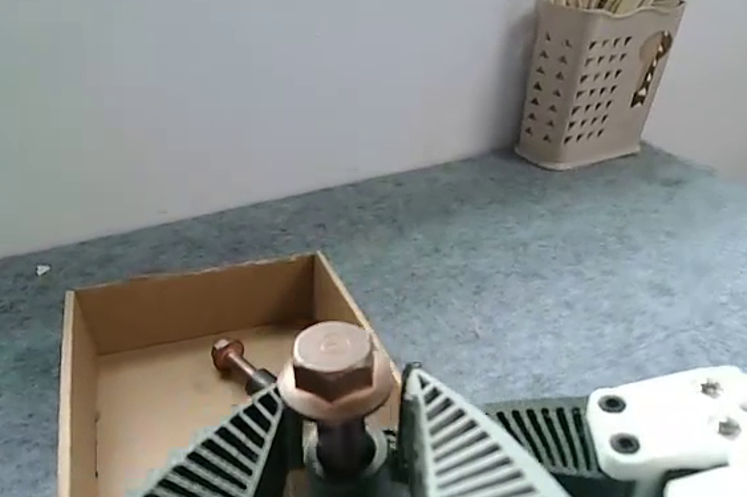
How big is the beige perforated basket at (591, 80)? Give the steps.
Physical span ~ 15.2 cm
Opposite edges: (586, 164), (610, 15)
Apparent span = sqrt((610 - 586)**2 + (164 - 15)**2) = 151 px
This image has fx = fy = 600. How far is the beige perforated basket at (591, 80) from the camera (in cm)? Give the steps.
Depth = focal length * physical span / apparent span = 600 * 15.2 / 151 = 60.4 cm
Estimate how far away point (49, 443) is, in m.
0.315
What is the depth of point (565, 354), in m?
0.388
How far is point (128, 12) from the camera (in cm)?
41.9
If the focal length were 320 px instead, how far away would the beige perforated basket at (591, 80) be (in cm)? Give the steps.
Depth = focal length * physical span / apparent span = 320 * 15.2 / 151 = 32.2 cm
